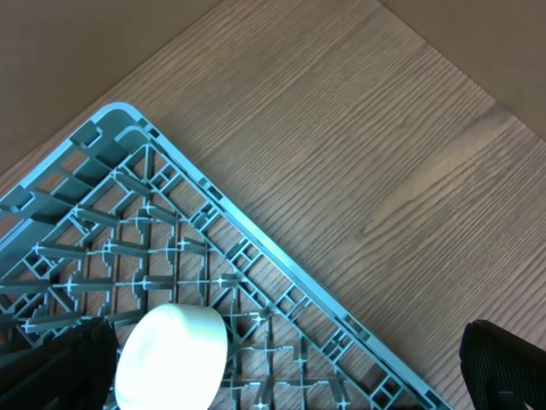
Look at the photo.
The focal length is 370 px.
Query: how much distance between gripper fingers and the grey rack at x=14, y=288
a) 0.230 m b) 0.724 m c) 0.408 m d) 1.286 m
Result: c
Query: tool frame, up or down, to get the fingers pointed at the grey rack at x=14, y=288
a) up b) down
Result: b
